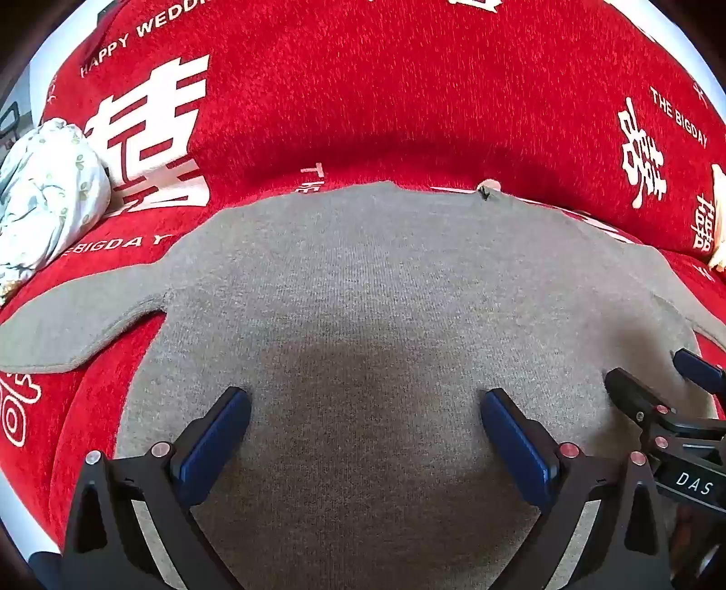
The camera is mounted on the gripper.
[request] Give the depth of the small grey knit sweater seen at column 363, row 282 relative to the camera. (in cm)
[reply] 16.4 cm
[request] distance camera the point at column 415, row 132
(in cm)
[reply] 28.5 cm
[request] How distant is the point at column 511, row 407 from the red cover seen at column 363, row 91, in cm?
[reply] 34.5 cm
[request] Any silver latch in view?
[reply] No
